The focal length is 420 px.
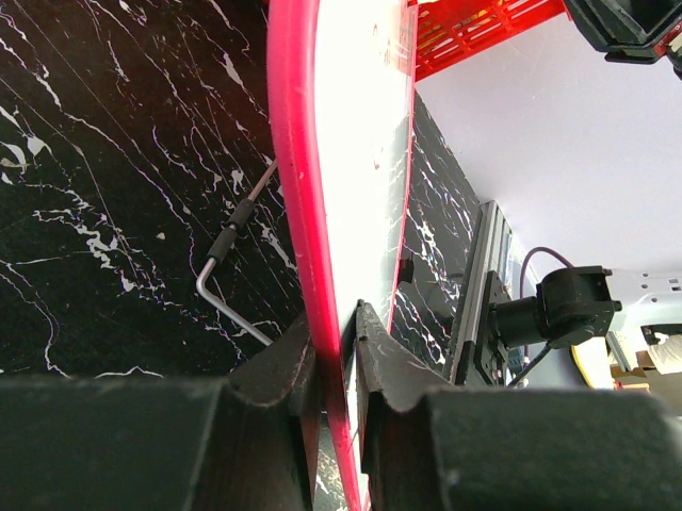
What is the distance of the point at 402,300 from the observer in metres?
0.429

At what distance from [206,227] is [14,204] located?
102 mm

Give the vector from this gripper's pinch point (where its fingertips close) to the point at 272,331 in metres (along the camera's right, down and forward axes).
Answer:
(-0.046, 0.030, 0.136)

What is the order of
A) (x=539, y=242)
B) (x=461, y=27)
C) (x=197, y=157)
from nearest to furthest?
1. (x=197, y=157)
2. (x=461, y=27)
3. (x=539, y=242)

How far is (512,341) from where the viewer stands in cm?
55.3

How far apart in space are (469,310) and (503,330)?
61 millimetres

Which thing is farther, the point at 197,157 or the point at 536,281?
the point at 536,281

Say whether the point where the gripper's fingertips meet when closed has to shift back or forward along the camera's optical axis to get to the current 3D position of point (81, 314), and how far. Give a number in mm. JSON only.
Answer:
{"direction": "forward", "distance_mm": 49}

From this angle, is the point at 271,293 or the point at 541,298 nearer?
the point at 271,293

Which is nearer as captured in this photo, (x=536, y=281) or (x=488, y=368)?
(x=488, y=368)

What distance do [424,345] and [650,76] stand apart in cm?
53.5

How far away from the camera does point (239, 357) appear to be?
259 mm

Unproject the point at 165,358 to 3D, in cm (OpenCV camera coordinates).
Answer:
(-9.6, 5.4, 22.3)

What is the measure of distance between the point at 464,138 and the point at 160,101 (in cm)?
58.6

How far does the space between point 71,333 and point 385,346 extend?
0.541ft

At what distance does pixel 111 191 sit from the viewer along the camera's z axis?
9.00 inches

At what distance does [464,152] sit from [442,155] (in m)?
0.109

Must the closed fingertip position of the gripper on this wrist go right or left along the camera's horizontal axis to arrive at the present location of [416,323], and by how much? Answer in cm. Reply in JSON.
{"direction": "right", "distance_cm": 7.9}

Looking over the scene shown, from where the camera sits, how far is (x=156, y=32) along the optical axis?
0.287 metres

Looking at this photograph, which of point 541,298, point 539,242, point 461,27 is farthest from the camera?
point 539,242

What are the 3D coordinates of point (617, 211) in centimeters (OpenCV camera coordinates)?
(48.8, -8.5, 72.9)

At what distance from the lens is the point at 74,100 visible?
0.228m

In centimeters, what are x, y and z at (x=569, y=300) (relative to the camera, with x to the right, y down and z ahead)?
(26.4, 4.8, 48.0)

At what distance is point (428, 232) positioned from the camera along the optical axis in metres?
0.531

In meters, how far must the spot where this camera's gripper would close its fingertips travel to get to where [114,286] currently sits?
0.134

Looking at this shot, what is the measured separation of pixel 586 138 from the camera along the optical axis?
0.675 m

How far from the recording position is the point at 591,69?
2.021 ft
